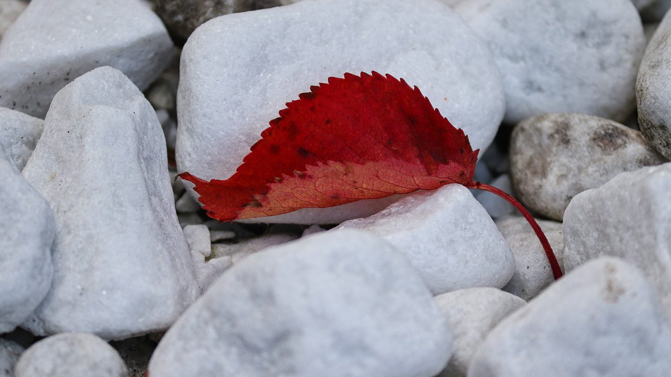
i need the depth for the leaf stem at x=529, y=220
I need it in m.

around 0.210 metres

Roughly how far is the red leaf at x=346, y=152 from the point at x=500, y=265 in the actual scene? I need it in m.

around 0.043 metres

Find the depth of the red leaf at x=346, y=152. I need it in m.

around 0.196 metres

